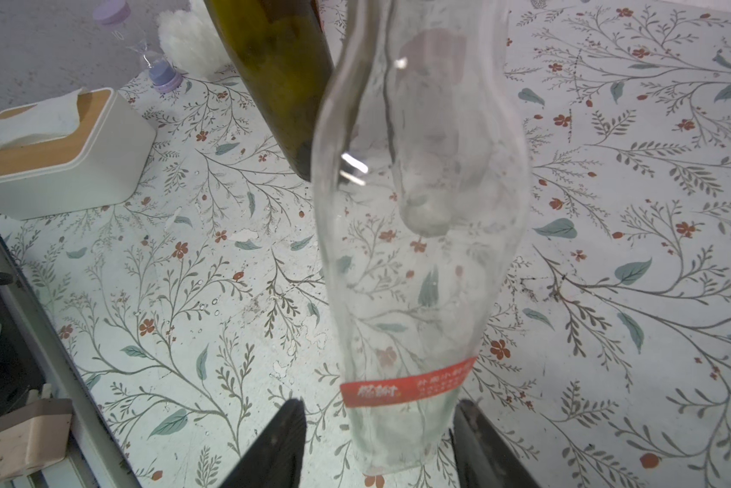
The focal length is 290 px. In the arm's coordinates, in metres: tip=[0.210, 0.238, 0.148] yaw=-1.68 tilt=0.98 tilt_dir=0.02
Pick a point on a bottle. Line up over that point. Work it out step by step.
Bottle: pixel (271, 35)
Where the gripper would land: (414, 422)
Gap right in the image ≈ -0.075 m
Gap up in the image ≈ 0.219 m
Image right, in the arm's axes = (cos(yaw), sin(yaw)) = (cos(-1.68), sin(-1.68)) = (-0.109, -0.994)
Image up, in the arm's axes = (-sin(yaw), cos(yaw)) = (0.994, -0.109)
Move = gap right × image right + gap up × image up = -0.075 × (-0.109, -0.994) + 0.219 × (0.994, -0.109) = (0.226, 0.051) m
Goal = tip + move = (0.210, 0.238) + (0.226, 0.051) = (0.436, 0.289) m
Distance to move = √(0.226² + 0.051²) = 0.232 m
Already lined up (within 0.02 m)? 0.232 ≥ 0.02, so no
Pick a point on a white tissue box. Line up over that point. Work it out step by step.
White tissue box: pixel (79, 171)
Where the gripper would land: (414, 422)
Gap right in the image ≈ -0.349 m
Gap up in the image ≈ 0.222 m
Image right, in the arm's axes = (cos(yaw), sin(yaw)) = (cos(-1.68), sin(-1.68)) = (-0.109, -0.994)
Image up, in the arm's axes = (-sin(yaw), cos(yaw)) = (0.994, -0.109)
Move = gap right × image right + gap up × image up = -0.349 × (-0.109, -0.994) + 0.222 × (0.994, -0.109) = (0.259, 0.323) m
Goal = tip + move = (0.210, 0.238) + (0.259, 0.323) = (0.469, 0.561) m
Distance to move = √(0.259² + 0.323²) = 0.414 m
Already lined up (within 0.02 m)? 0.414 ≥ 0.02, so no
